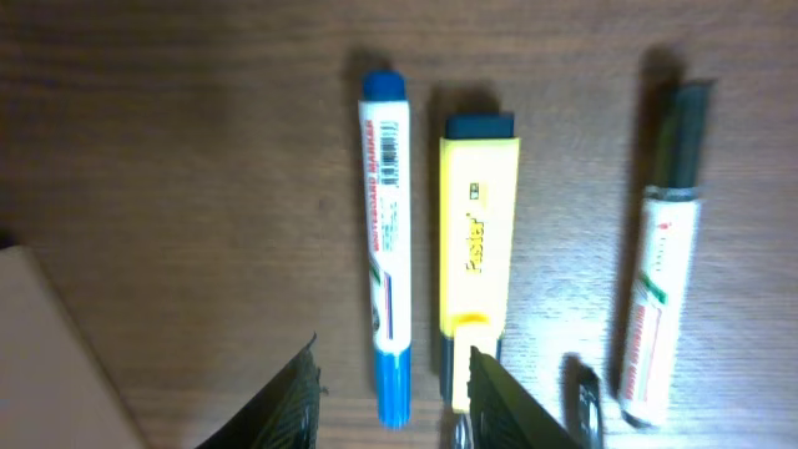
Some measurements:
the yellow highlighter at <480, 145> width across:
1 in
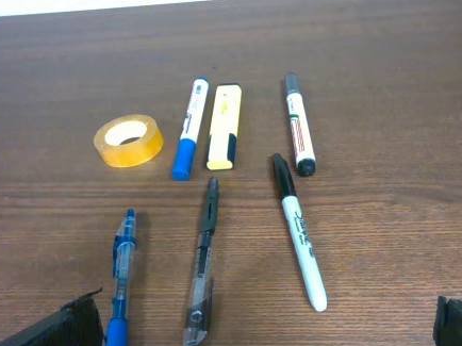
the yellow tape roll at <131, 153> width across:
2 in
